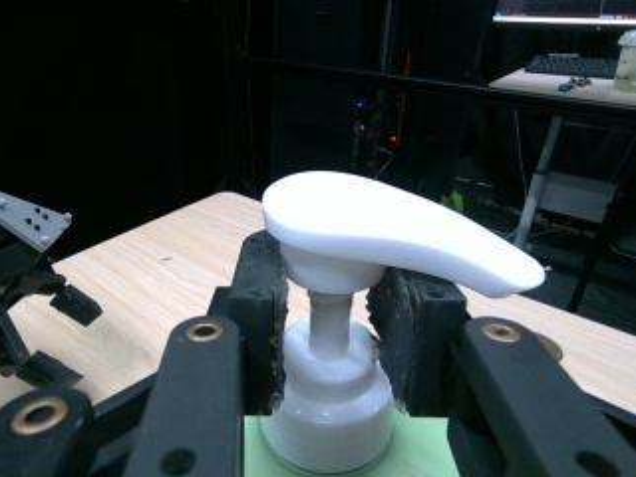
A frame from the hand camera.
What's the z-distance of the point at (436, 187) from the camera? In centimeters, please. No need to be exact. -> I'd say 184cm.
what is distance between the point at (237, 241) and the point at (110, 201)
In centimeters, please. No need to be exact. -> Estimated: 103cm.
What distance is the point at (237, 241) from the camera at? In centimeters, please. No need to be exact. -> About 63cm from the camera.
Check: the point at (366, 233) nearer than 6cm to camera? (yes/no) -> No
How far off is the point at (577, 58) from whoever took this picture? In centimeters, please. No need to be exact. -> That's 139cm.
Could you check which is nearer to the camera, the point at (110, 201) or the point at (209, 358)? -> Looks like the point at (209, 358).
